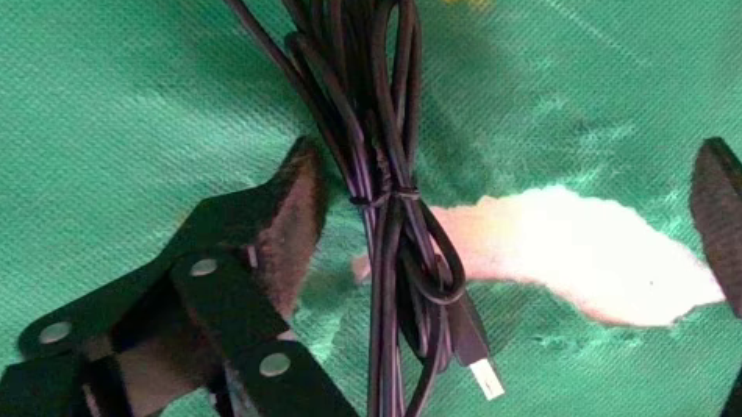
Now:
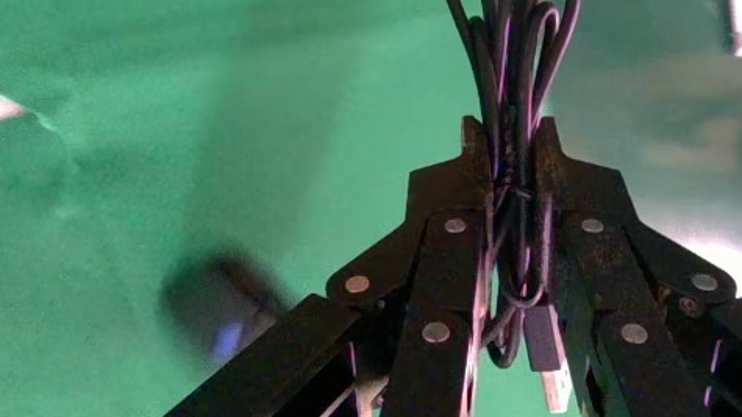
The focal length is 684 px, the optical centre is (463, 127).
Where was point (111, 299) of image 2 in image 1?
out of view
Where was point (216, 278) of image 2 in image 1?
out of view
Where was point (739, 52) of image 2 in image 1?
out of view
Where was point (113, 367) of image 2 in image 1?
out of view
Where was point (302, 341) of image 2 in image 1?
on the gripper
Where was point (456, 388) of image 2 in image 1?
on the gripper
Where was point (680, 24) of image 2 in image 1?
out of view
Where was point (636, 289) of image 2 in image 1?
on the gripper
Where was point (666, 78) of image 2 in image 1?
out of view
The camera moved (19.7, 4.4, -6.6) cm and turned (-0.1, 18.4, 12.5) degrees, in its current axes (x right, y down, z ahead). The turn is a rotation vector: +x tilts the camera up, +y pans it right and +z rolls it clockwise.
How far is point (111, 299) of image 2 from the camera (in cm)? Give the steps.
In image 1: out of view, so can't triangulate
Estimated depth ≈ 29.2 cm
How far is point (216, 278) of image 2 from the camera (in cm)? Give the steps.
In image 1: out of view, so can't triangulate
Estimated depth ≈ 31.5 cm
